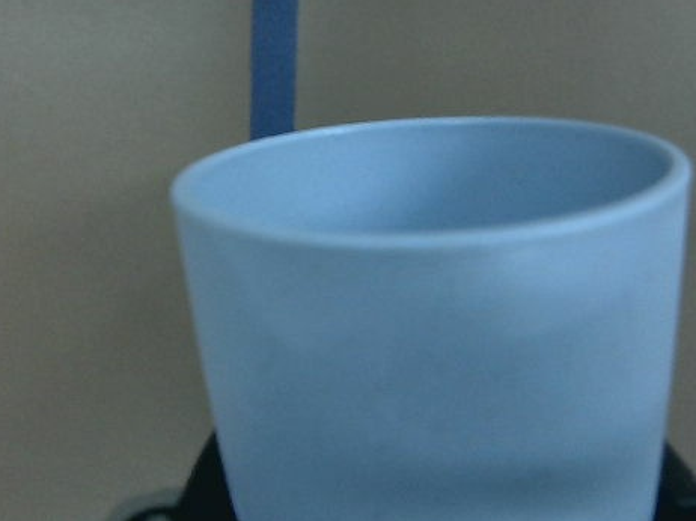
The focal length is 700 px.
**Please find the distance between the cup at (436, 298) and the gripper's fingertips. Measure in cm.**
About 7.5 centimetres

